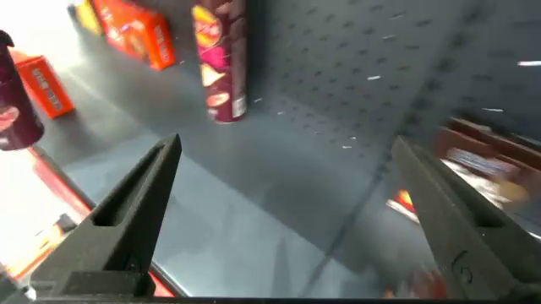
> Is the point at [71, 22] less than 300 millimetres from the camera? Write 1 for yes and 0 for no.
0
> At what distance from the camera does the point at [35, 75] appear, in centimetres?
41.4 centimetres
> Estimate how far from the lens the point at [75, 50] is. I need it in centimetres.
59.6 centimetres
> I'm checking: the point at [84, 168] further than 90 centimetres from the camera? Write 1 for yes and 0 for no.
0
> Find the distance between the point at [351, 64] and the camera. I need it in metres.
0.357 metres
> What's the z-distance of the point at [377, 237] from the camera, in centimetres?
35.1 centimetres
